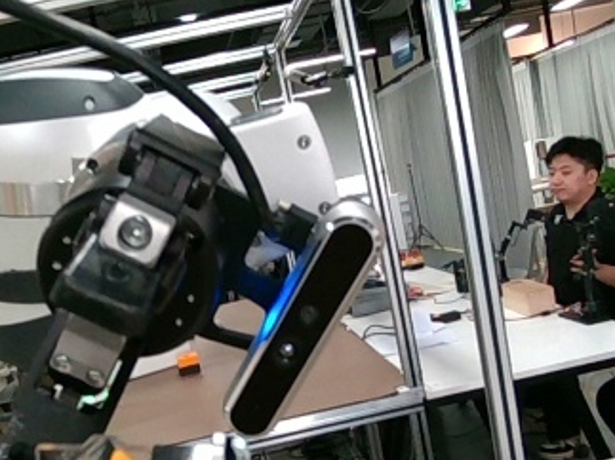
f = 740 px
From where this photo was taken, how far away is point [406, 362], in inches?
About 78 in.
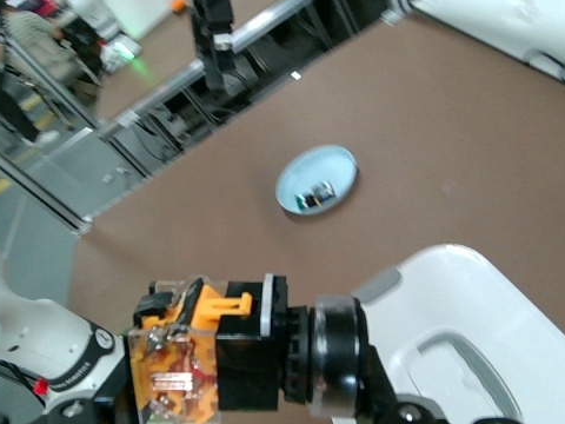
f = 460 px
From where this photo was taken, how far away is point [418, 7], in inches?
About 49 in.
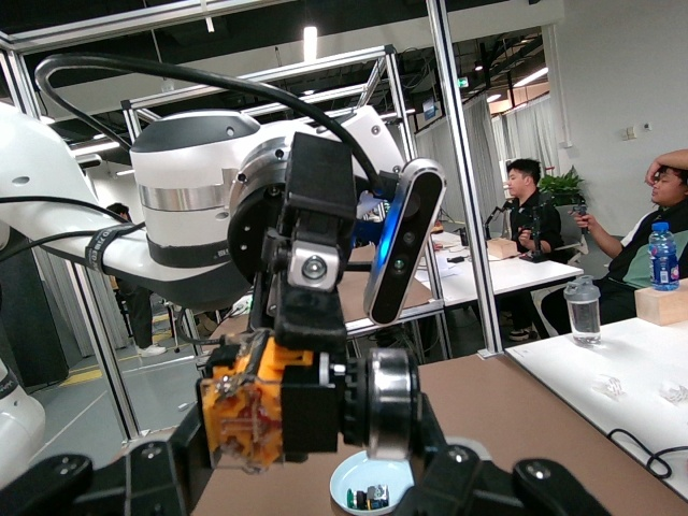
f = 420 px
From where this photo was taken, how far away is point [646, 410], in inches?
About 35 in.
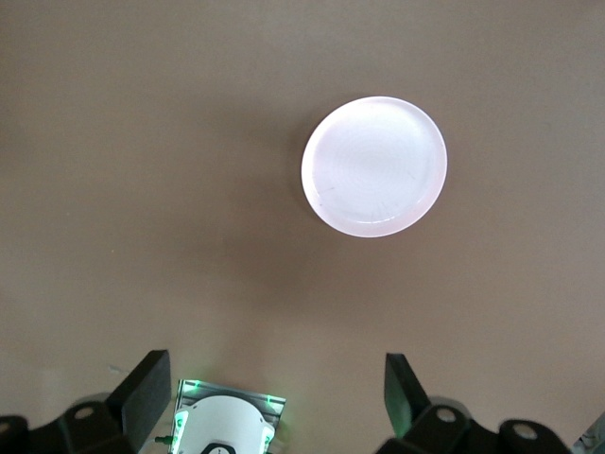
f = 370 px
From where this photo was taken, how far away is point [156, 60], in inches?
About 17 in.
